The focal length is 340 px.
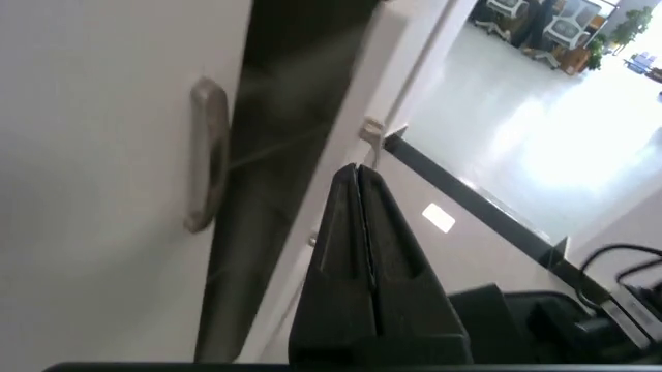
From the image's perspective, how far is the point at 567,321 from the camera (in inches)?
11.30

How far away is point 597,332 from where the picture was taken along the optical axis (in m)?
0.276

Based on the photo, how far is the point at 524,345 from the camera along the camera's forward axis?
0.277 m

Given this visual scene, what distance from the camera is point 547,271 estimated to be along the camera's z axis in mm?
1227

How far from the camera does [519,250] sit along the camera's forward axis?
4.204 ft

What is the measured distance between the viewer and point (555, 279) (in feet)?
3.891

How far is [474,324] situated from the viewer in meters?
0.291
